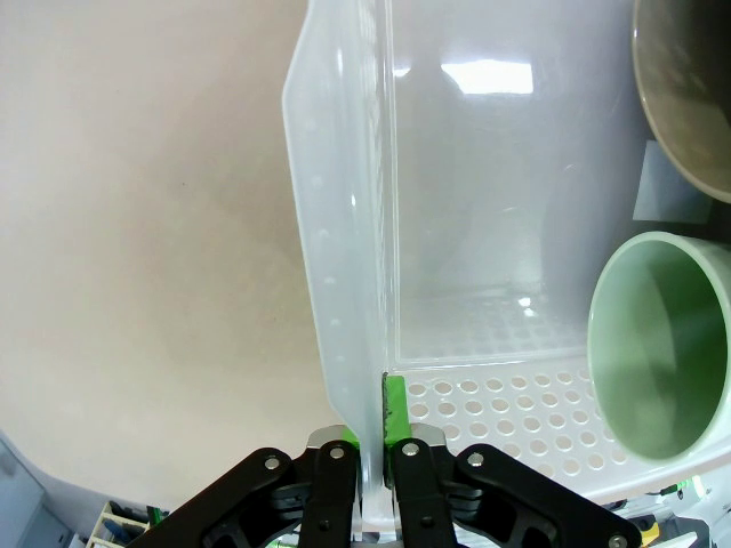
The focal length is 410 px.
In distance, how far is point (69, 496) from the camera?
247.0 centimetres

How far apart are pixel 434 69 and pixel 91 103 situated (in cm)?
14.7

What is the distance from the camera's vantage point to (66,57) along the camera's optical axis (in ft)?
0.434

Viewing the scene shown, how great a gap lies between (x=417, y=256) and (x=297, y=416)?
5.00 inches

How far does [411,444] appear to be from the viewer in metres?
0.103

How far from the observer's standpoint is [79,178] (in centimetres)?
16.4

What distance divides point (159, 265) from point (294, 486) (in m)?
0.141

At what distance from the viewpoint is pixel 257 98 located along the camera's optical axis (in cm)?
14.4

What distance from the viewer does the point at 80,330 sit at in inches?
8.56

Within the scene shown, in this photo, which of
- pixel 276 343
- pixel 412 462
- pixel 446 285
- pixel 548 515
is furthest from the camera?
pixel 276 343

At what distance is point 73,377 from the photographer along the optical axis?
0.799 ft

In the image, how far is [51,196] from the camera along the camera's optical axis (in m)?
0.170

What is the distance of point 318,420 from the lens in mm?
236

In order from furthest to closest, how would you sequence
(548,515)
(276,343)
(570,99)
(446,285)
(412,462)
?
(276,343), (446,285), (570,99), (412,462), (548,515)

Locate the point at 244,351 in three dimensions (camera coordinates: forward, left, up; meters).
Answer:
(0.212, 0.064, -0.038)

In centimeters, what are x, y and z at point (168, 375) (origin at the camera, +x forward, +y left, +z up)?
(22.8, 12.0, -5.8)

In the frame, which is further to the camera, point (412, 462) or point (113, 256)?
point (113, 256)

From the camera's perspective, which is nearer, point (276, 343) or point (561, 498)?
point (561, 498)

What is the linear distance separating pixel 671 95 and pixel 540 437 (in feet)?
0.512

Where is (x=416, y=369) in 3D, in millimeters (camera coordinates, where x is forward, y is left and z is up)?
(205, -26, -45)

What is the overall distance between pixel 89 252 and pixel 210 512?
17.1 cm

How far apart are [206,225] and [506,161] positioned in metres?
0.130

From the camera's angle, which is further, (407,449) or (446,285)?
(446,285)
